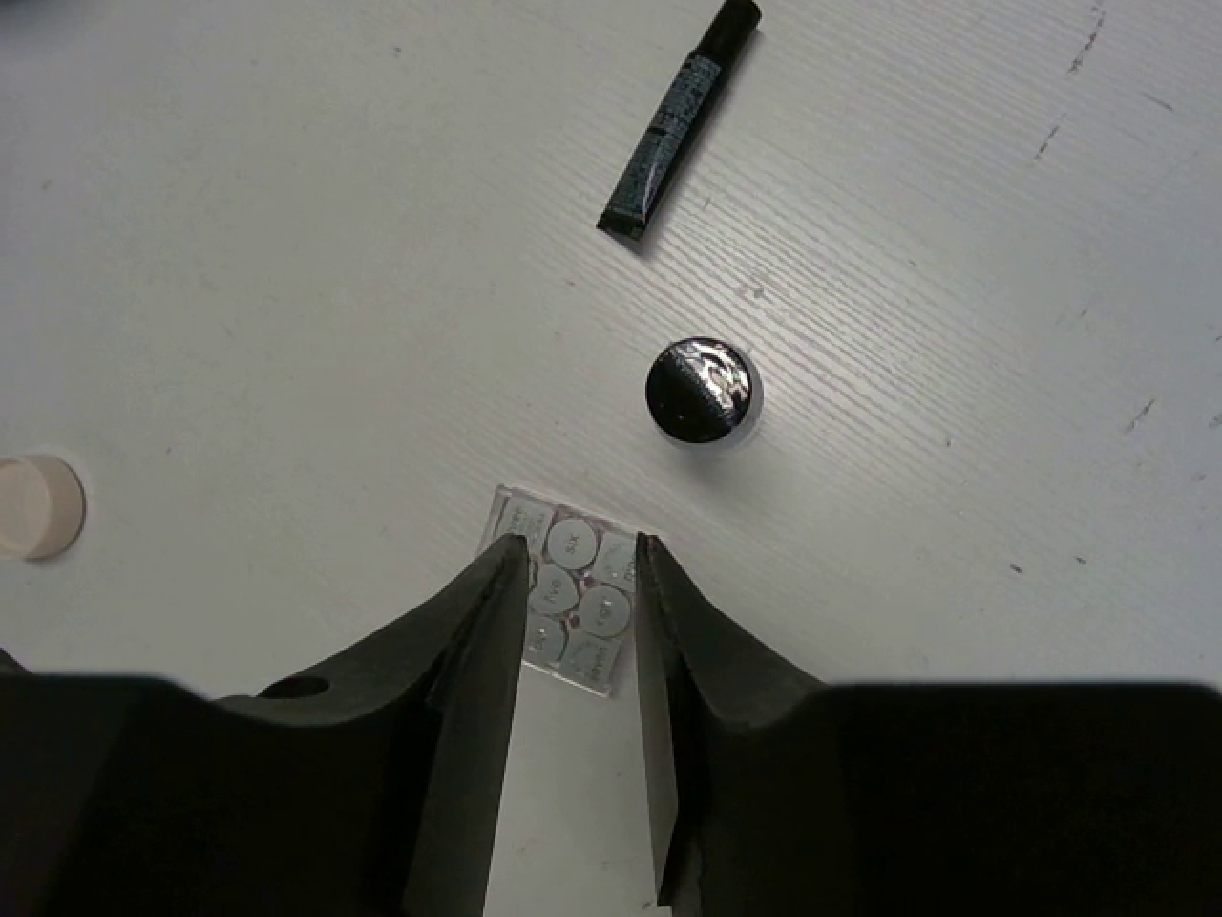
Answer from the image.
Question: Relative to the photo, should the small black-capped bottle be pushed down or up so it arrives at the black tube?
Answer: Up

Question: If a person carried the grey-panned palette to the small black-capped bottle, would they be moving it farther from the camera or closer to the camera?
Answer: Closer

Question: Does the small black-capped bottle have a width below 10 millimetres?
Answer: Nope

